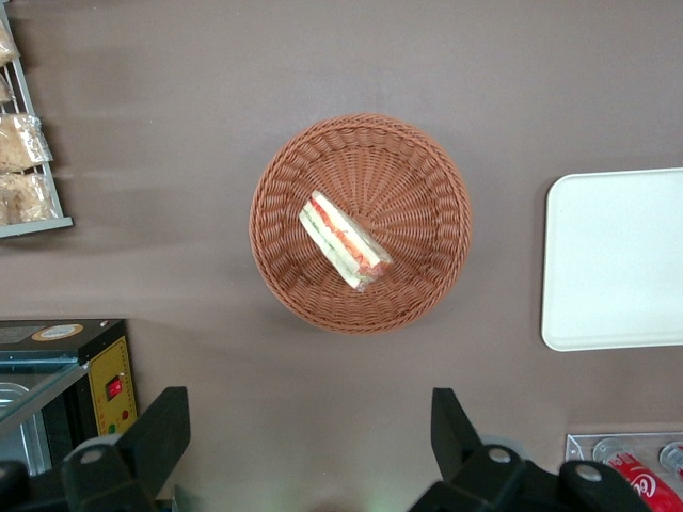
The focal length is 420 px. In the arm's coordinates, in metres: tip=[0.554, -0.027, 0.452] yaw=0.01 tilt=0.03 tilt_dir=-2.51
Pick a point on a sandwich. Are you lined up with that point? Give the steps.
Sandwich: pixel (345, 239)
Spot straight below the gripper: (339, 252)
Gap right in the picture ≈ 0.006 m
Gap up in the picture ≈ 0.015 m
Picture right, in the arm's axes = (cos(yaw), sin(yaw)) = (cos(0.01), sin(0.01)) = (1.000, 0.010)
Picture up, in the arm's axes = (-sin(yaw), cos(yaw)) = (-0.010, 1.000)
Move = gap right · picture right + gap up · picture up = 0.006 · (1.000, 0.010) + 0.015 · (-0.010, 1.000) = (0.006, 0.015) m
New position = tip + move = (0.554, -0.027) + (0.006, 0.015) = (0.560, -0.012) m
Distance to move = √(0.006² + 0.015²) = 0.016 m
Lined up (within 0.02 m)? 0.016 < 0.02, so yes
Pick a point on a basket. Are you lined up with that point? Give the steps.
Basket: pixel (428, 172)
Spot straight below the gripper: (339, 252)
Gap right in the picture ≈ 0.118 m
Gap up in the picture ≈ 0.096 m
Picture right, in the arm's axes = (cos(yaw), sin(yaw)) = (cos(0.01), sin(0.01)) = (1.000, 0.010)
Picture up, in the arm's axes = (-sin(yaw), cos(yaw)) = (-0.010, 1.000)
Move = gap right · picture right + gap up · picture up = 0.118 · (1.000, 0.010) + 0.096 · (-0.010, 1.000) = (0.117, 0.097) m
New position = tip + move = (0.554, -0.027) + (0.117, 0.097) = (0.671, 0.070) m
Distance to move = √(0.117² + 0.097²) = 0.152 m
Lined up (within 0.02 m)? 0.152 ≥ 0.02, so no
